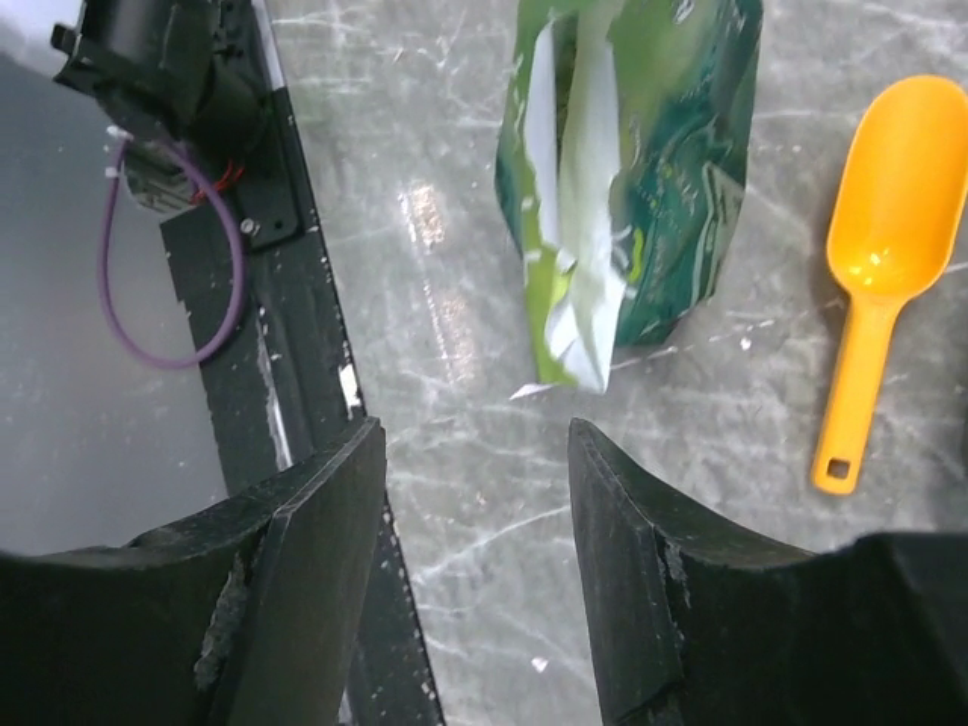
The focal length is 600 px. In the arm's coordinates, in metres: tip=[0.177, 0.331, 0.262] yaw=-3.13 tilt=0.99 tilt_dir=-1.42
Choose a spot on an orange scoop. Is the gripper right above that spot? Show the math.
Orange scoop: pixel (893, 227)
Where the gripper would land: (567, 426)
Offset right in the image ≈ 0.188 m
Offset up in the image ≈ 0.114 m
Image right, in the arm's axes = (cos(yaw), sin(yaw)) = (cos(-3.13), sin(-3.13)) = (-1.000, -0.012)
Image up, in the arm's axes = (-sin(yaw), cos(yaw)) = (0.012, -1.000)
Move = offset right × image right + offset up × image up = 0.188 × (-1.000, -0.012) + 0.114 × (0.012, -1.000) = (-0.187, -0.116) m
Target = tip + move = (0.177, 0.331) + (-0.187, -0.116) = (-0.010, 0.215) m
Distance to move = √((-0.187)² + (-0.116)²) = 0.220 m
Lined up (within 0.02 m)? 0.220 ≥ 0.02, so no
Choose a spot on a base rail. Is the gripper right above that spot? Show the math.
Base rail: pixel (273, 303)
Where the gripper would land: (567, 426)
Offset right in the image ≈ -0.215 m
Offset up in the image ≈ 0.089 m
Image right, in the arm's axes = (cos(yaw), sin(yaw)) = (cos(-3.13), sin(-3.13)) = (-1.000, -0.012)
Image up, in the arm's axes = (-sin(yaw), cos(yaw)) = (0.012, -1.000)
Move = offset right × image right + offset up × image up = -0.215 × (-1.000, -0.012) + 0.089 × (0.012, -1.000) = (0.216, -0.086) m
Target = tip + move = (0.177, 0.331) + (0.216, -0.086) = (0.393, 0.245) m
Distance to move = √(0.216² + (-0.086)²) = 0.232 m
Lined up (within 0.02 m)? 0.232 ≥ 0.02, so no
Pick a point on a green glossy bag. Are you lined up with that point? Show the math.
Green glossy bag: pixel (645, 152)
Where the gripper would land: (567, 426)
Offset right in the image ≈ 0.047 m
Offset up in the image ≈ 0.120 m
Image right, in the arm's axes = (cos(yaw), sin(yaw)) = (cos(-3.13), sin(-3.13)) = (-1.000, -0.012)
Image up, in the arm's axes = (-sin(yaw), cos(yaw)) = (0.012, -1.000)
Move = offset right × image right + offset up × image up = 0.047 × (-1.000, -0.012) + 0.120 × (0.012, -1.000) = (-0.046, -0.121) m
Target = tip + move = (0.177, 0.331) + (-0.046, -0.121) = (0.131, 0.210) m
Distance to move = √((-0.046)² + (-0.121)²) = 0.129 m
Lined up (within 0.02 m)? 0.129 ≥ 0.02, so no
